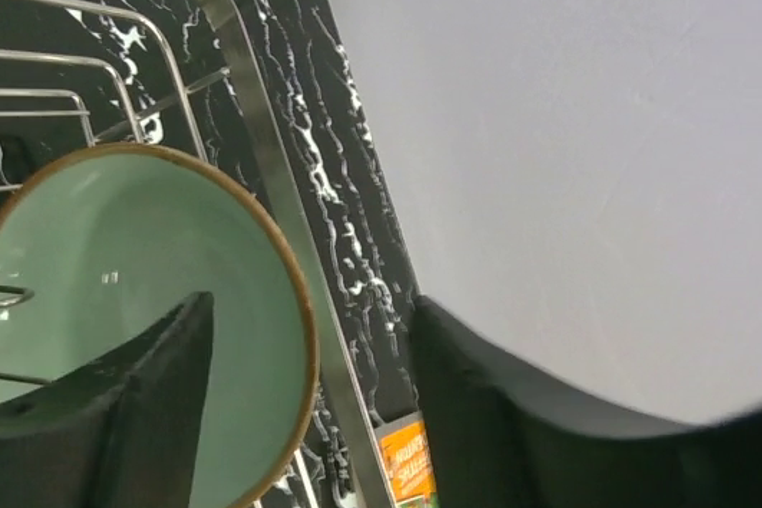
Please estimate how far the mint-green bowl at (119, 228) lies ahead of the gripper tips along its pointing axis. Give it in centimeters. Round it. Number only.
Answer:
4
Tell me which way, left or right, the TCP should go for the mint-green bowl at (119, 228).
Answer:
left
